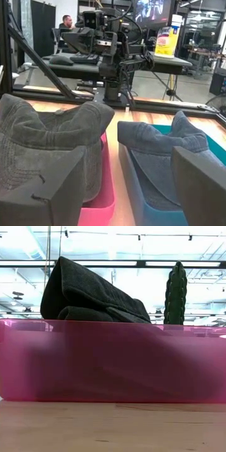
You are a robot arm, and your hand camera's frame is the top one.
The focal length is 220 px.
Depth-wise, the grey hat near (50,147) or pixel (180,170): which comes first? Pixel (180,170).
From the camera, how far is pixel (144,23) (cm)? 124.7 centimeters.
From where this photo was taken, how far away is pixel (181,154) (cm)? 9.5 centimeters.
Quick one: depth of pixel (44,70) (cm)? 75.5 centimeters.
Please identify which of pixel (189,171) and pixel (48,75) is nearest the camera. Pixel (189,171).
